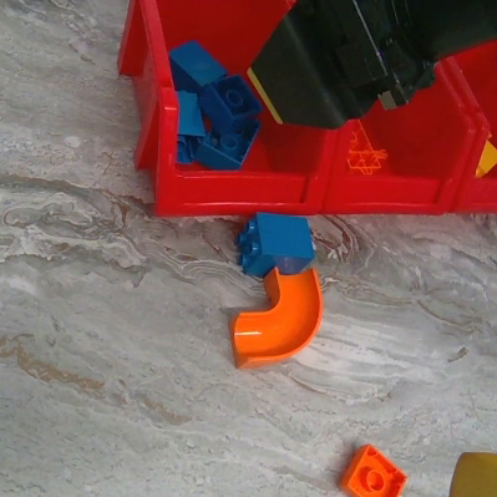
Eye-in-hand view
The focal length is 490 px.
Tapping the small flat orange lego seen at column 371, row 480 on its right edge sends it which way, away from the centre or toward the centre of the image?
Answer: Toward the centre.
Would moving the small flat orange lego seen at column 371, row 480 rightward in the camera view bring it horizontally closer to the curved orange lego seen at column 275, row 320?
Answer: No.
